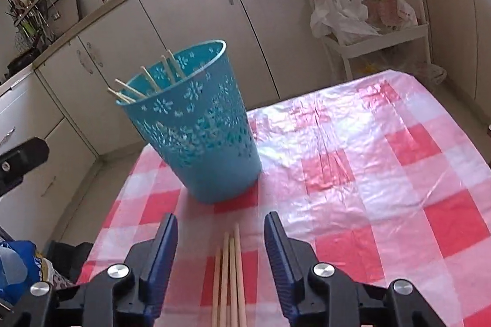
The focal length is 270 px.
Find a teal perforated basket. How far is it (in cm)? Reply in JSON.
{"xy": [198, 134], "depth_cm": 25.0}
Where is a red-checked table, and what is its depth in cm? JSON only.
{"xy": [394, 212], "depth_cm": 20.6}
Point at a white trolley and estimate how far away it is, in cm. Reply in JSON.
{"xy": [376, 40], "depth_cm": 66.4}
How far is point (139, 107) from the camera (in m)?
0.230
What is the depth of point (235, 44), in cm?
101.0
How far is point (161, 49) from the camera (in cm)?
106.0
